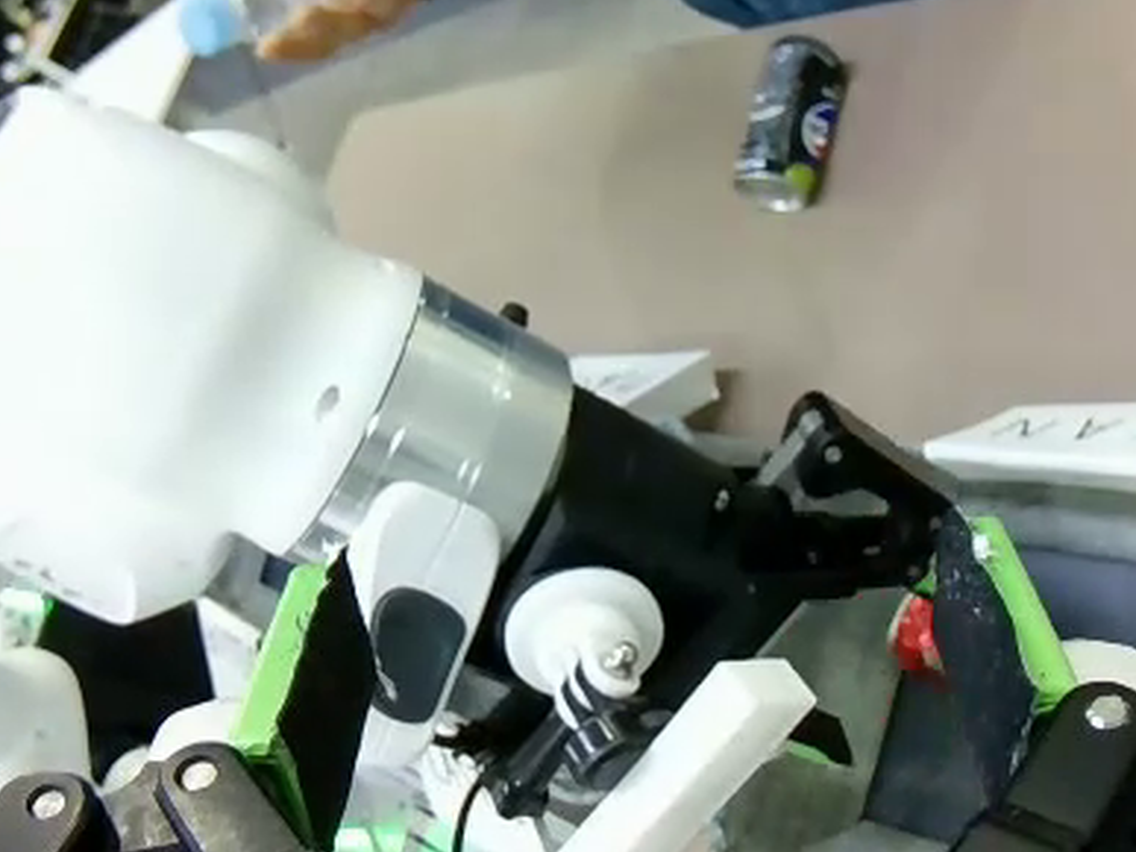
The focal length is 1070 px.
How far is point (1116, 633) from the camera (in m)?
0.460
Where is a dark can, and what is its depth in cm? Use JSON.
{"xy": [796, 101], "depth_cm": 70.6}
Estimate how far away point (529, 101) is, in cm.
99.9
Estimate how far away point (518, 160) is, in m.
0.967
